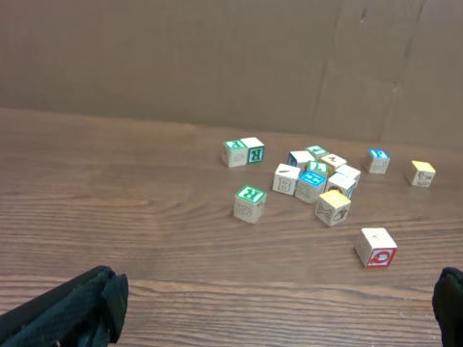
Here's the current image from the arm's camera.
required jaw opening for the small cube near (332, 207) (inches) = 1.8
